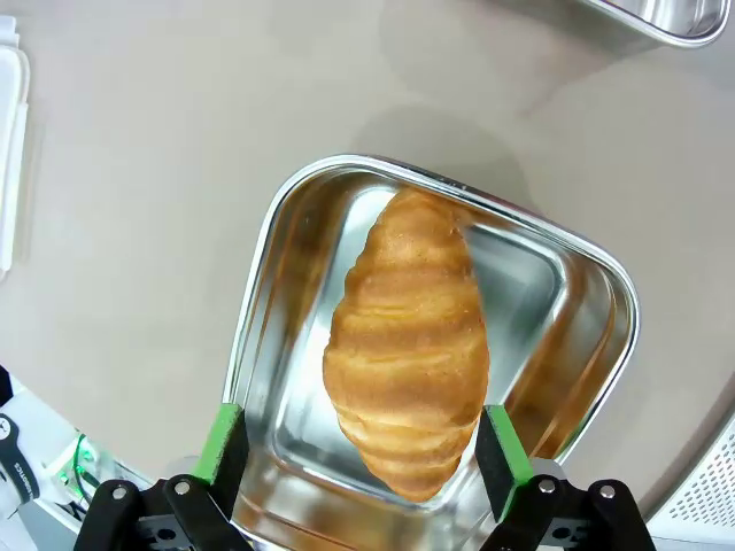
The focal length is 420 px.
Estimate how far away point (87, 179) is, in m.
0.197
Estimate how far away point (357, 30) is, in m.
0.150
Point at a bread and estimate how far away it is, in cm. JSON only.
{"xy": [408, 343], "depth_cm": 14.6}
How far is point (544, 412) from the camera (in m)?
0.152
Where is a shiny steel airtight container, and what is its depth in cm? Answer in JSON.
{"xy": [276, 264], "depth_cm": 13.9}
